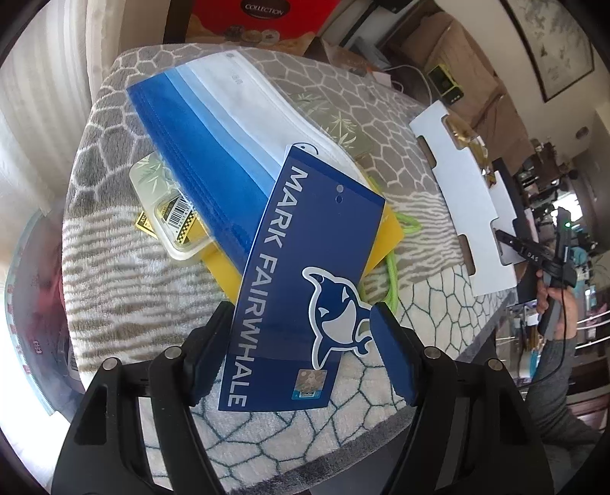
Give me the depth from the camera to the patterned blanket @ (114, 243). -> 9.7 cm
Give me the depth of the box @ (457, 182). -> 23.3 cm
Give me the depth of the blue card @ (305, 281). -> 11.6 cm
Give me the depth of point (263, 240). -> 10.6 cm
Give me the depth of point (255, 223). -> 11.0 cm
